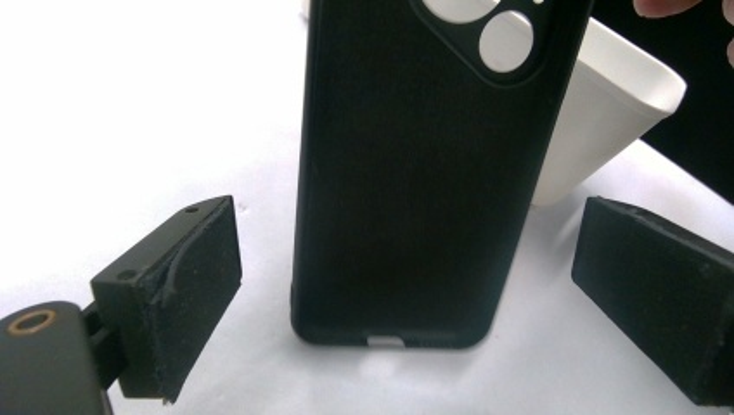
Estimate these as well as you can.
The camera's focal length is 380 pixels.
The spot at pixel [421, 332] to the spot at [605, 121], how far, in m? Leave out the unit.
0.156
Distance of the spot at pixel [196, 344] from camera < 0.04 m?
No
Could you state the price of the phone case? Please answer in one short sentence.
The price of the phone case cannot be determined from the photo.
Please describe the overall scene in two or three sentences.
A black phone case with camera cutouts is held upright over a white surface, between the two dark jaws of a gripper. Behind it, to the right, is a white container with tapered sides. Part of a person's hand is visible in the upper right corner against a dark background.
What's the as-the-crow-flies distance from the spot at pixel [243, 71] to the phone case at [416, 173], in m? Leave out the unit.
0.187
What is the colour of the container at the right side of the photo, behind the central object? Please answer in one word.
White
